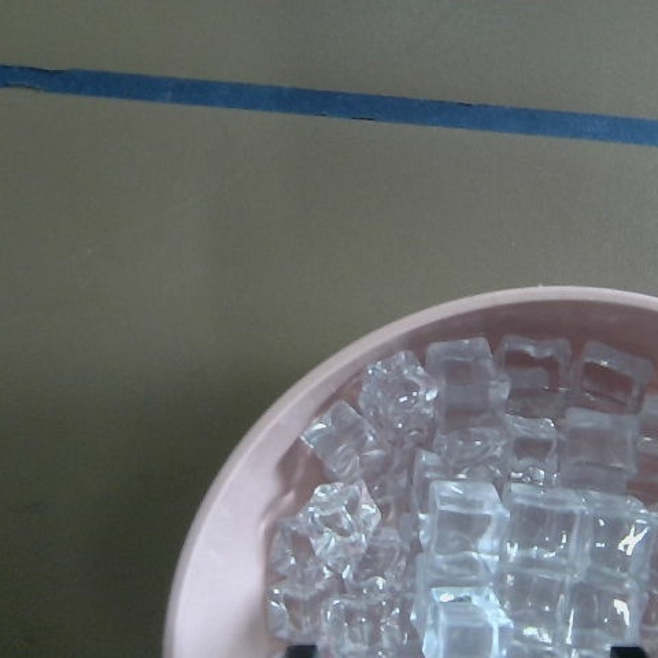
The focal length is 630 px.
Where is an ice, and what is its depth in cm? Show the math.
Location: (612, 377)
Edge pixels: (574, 369), (644, 393)
Size in pixels = √((644 - 574)² + (393 - 369)²) = 74 px
Real size ≈ 2.4 cm
Distance from the camera = focal length · real size / size in pixels = 630 · 2.4 / 74 = 20.4 cm
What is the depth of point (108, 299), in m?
0.26
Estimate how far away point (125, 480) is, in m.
0.26
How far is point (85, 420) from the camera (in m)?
0.26
